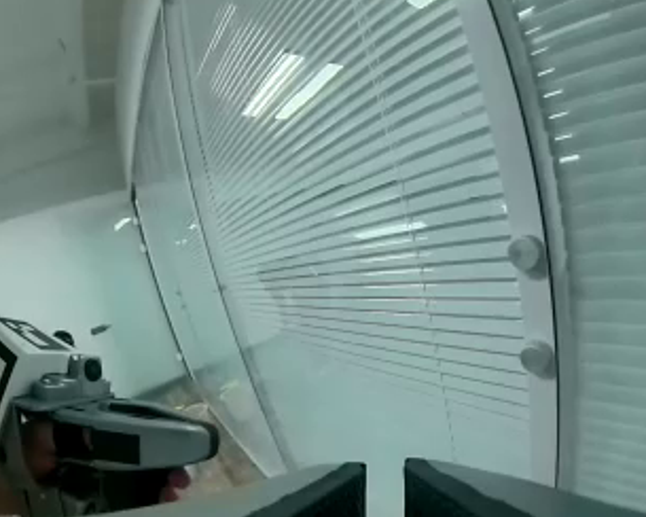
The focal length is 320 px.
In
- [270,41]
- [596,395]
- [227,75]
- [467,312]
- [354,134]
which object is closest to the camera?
[596,395]

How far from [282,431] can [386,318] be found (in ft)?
3.085

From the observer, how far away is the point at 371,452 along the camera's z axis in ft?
2.105

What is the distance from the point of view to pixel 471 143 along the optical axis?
31.7 centimetres

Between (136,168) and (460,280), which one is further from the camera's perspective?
(136,168)

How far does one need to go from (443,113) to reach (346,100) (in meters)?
0.176

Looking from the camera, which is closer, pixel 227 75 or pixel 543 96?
pixel 543 96

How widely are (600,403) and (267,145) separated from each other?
72.3 cm

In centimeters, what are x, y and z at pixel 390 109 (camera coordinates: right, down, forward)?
(8.3, -19.8, 40.1)

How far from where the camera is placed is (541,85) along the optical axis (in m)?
0.243

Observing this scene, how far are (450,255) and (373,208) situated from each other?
0.468 ft

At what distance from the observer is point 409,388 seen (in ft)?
1.582

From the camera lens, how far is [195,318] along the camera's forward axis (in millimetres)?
1982

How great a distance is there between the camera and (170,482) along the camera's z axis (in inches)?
7.55

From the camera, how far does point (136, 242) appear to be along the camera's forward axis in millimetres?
4002

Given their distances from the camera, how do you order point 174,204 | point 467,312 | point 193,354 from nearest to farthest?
1. point 467,312
2. point 174,204
3. point 193,354

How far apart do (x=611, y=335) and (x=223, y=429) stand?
9.723 feet

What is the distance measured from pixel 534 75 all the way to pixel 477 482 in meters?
0.335

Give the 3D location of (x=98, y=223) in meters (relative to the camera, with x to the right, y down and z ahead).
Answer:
(-2.855, -0.503, 3.809)

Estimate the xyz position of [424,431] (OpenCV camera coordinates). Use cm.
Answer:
(16.7, 29.3, 47.2)

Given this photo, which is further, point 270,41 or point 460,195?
point 270,41

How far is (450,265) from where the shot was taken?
0.374 metres

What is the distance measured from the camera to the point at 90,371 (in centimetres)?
21.5
